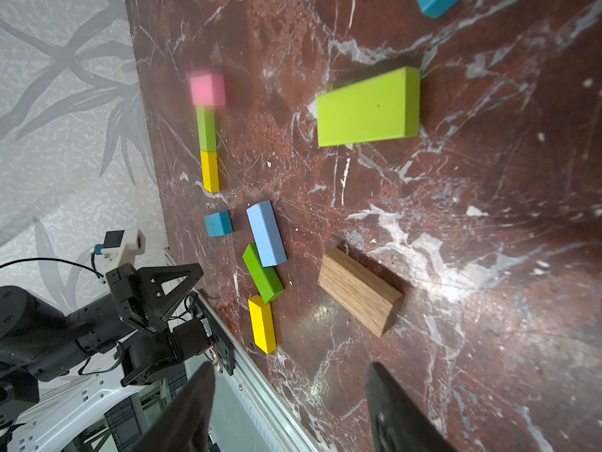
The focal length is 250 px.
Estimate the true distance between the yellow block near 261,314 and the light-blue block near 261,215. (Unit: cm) about 12.0 centimetres
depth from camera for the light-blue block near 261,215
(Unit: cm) about 25.2 centimetres
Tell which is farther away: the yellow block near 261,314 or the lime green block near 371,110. the yellow block
